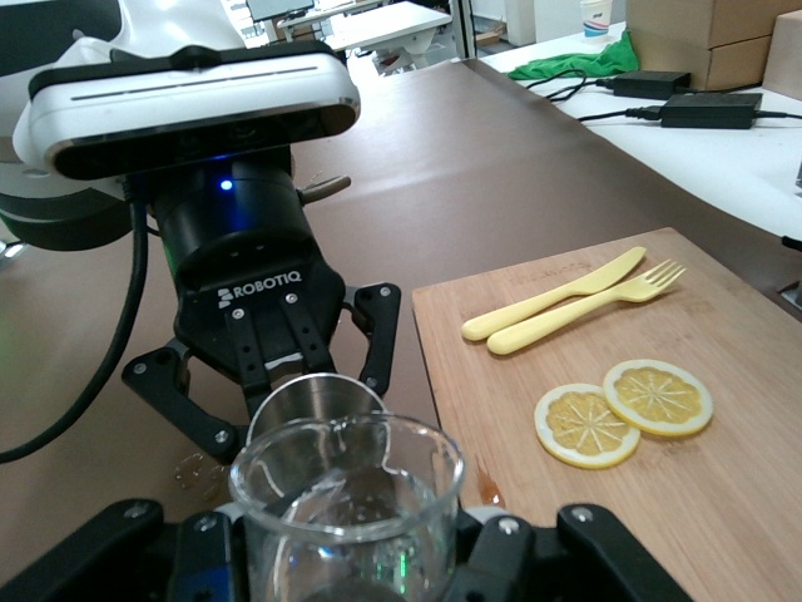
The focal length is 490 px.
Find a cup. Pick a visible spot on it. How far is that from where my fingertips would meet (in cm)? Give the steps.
Where the fingertips would meet: pixel (371, 480), depth: about 16.4 cm
Cup: pixel (371, 492), depth: about 13.4 cm
Ahead = object depth - fingertip depth = 13.4 - 16.4 = -3.0 cm
Right of the fingertips: about 0.2 cm
Down from the fingertips: about -0.7 cm
Distance = sqrt(ahead^2 + right^2 + down^2) = sqrt((-3.0)^2 + 0.2^2 + (-0.7)^2) = 3.1 cm
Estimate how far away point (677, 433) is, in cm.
25.7
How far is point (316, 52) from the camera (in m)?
0.191
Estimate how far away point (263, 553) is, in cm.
9.7
